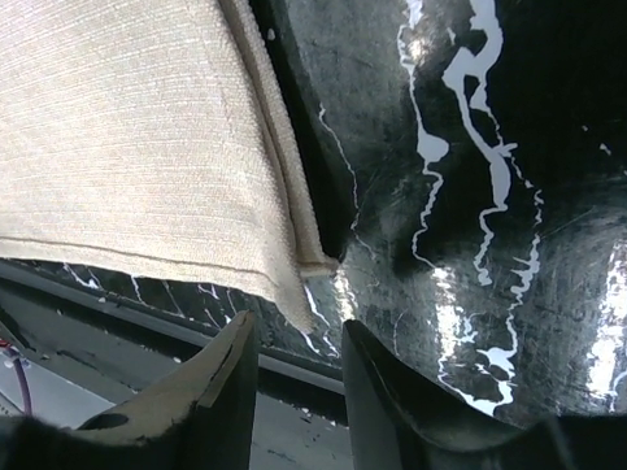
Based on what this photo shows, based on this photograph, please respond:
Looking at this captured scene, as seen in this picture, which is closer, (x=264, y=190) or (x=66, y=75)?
(x=264, y=190)

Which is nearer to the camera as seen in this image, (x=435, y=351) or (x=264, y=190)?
(x=264, y=190)

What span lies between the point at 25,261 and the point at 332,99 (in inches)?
10.52

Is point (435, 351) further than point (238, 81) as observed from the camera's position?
Yes

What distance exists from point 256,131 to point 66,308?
26.2 centimetres

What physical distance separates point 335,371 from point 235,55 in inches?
5.26

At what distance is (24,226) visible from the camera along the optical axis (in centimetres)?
24.2

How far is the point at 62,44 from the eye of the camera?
150 mm

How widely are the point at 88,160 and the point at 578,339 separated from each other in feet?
0.54

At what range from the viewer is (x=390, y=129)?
115mm

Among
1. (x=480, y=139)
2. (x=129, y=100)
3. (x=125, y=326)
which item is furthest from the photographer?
(x=125, y=326)

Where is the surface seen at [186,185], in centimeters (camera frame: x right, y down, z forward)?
(-4.0, -1.6, 16.0)

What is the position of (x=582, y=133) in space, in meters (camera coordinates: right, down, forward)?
(0.049, -0.019, 0.094)

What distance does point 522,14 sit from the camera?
8.7 cm

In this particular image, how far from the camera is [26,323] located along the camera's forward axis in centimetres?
39.9

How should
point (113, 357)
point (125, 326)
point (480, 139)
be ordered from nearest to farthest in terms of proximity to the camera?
point (480, 139) → point (125, 326) → point (113, 357)

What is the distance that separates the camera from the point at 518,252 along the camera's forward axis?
0.388 feet

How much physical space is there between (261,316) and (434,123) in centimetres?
11.7

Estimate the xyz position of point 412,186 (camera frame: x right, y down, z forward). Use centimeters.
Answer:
(2.3, -1.1, 12.2)

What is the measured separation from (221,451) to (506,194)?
78mm

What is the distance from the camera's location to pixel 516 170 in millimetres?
106

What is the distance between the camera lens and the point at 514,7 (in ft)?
0.28

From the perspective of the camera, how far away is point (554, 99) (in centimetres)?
9.3
